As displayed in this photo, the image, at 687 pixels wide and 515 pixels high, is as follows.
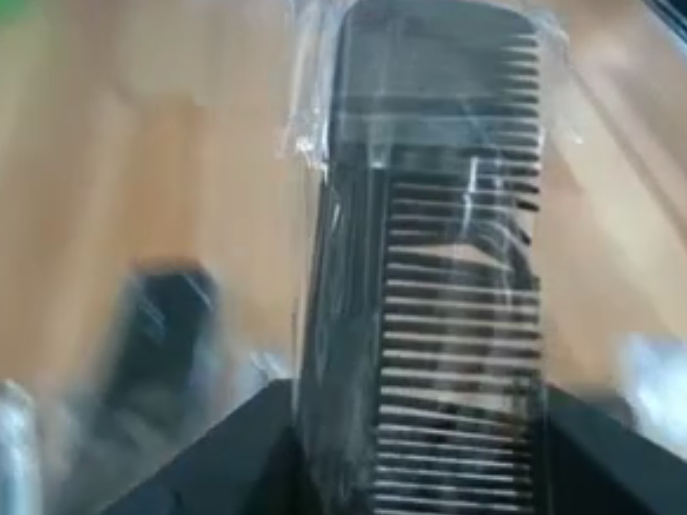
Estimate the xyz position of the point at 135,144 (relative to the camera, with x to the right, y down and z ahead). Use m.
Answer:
(-0.093, -0.051, 0.343)

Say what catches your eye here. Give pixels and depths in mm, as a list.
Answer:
- black plastic-wrapped comb (429, 290): 95 mm

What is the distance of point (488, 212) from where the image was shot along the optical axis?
0.097 metres

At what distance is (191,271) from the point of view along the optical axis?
0.915 ft

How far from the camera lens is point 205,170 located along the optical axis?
0.335 meters

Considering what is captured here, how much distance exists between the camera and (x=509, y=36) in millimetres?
103

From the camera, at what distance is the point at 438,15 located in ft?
0.343

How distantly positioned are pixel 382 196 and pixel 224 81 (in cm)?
31.9

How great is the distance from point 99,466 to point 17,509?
0.021m

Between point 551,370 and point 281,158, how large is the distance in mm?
155

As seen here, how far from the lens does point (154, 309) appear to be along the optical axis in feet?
0.832

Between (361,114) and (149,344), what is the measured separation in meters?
0.158

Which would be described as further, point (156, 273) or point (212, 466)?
point (156, 273)

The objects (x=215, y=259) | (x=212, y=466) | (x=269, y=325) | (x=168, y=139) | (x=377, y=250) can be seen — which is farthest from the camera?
(x=168, y=139)

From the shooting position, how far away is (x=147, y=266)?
283 mm

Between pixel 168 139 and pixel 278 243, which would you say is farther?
pixel 168 139

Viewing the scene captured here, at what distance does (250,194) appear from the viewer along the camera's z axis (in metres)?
0.325

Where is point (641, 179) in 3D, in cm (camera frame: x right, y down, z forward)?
(14.5, -3.8, 37.1)
